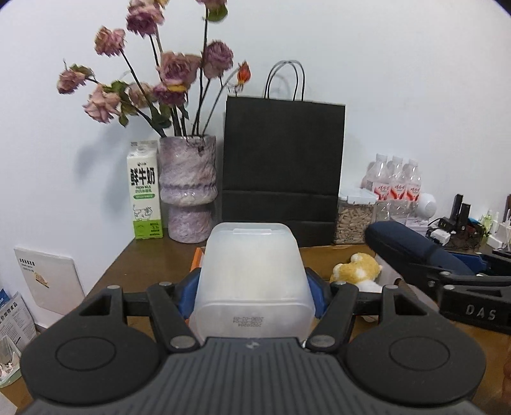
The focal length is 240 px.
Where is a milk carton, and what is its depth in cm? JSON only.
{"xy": [145, 192], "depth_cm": 51.3}
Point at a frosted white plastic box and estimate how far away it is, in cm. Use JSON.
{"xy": [252, 277], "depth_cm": 11.6}
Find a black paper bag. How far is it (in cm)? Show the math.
Position in the image: (284, 166)
Endpoints: (222, 165), (340, 176)
Apparent span = sqrt((340 - 222)^2 + (176 - 165)^2) = 119 px
Real span: about 25.4 cm
Distance = focal length * real span / apparent span = 240 * 25.4 / 119 = 51.2 cm
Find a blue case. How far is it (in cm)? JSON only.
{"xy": [411, 245], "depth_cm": 17.6}
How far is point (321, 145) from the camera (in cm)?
47.3
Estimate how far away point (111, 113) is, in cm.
35.2
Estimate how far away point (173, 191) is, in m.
0.487
